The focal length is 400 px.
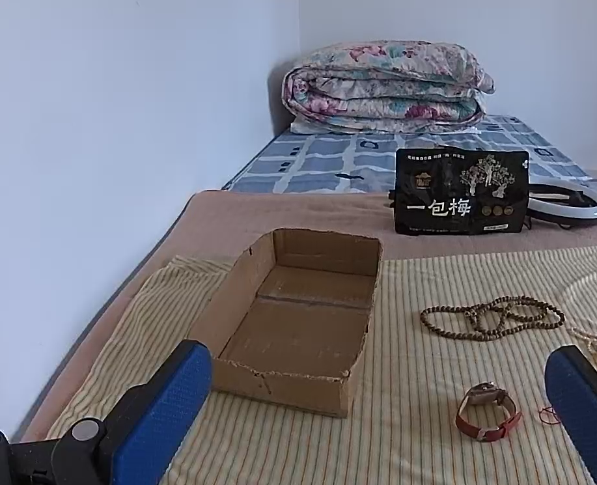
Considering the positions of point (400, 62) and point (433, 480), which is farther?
point (400, 62)

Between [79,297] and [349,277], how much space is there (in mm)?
396

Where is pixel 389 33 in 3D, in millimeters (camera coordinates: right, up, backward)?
(377, 943, -1603)

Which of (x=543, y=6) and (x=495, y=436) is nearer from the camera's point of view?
(x=495, y=436)

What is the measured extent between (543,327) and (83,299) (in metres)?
0.63

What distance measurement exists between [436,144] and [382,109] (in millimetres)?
240

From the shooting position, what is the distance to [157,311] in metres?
0.53

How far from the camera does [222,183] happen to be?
3.345ft

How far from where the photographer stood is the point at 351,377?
0.34 meters

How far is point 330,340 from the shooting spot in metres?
0.45

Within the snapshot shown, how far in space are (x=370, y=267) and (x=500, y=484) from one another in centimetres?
34.4

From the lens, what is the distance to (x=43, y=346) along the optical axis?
0.44 meters

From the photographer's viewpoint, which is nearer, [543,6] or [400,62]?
[400,62]

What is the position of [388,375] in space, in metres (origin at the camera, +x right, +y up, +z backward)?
(0.091, -0.142, -0.402)

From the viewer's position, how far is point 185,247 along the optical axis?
691 millimetres

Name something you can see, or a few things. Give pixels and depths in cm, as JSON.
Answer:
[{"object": "open cardboard box", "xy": [296, 323], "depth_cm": 48.7}, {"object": "red-strapped watch", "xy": [488, 411], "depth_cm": 33.7}]

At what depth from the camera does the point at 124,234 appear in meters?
0.63

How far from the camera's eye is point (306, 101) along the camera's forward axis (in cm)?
133.4
